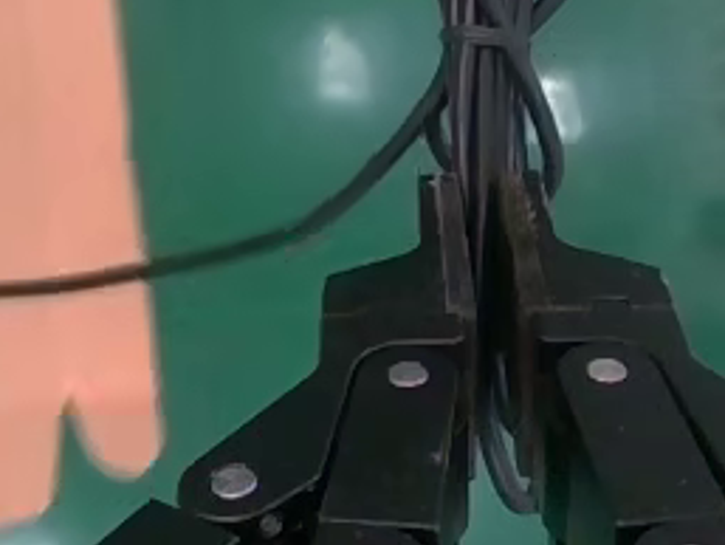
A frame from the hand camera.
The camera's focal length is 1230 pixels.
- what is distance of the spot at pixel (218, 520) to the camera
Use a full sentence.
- Measured from the camera, the spot at pixel (218, 520) is 0.099 m away.
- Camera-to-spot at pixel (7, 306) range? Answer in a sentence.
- The camera's distance to the spot at pixel (7, 306) comes out to 0.558 m.
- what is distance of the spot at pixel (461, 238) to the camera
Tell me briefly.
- The depth of the spot at pixel (461, 238) is 0.142 m.
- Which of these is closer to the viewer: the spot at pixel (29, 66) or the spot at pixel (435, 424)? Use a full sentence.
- In the depth comparison of the spot at pixel (29, 66) and the spot at pixel (435, 424), the closer one is the spot at pixel (435, 424).
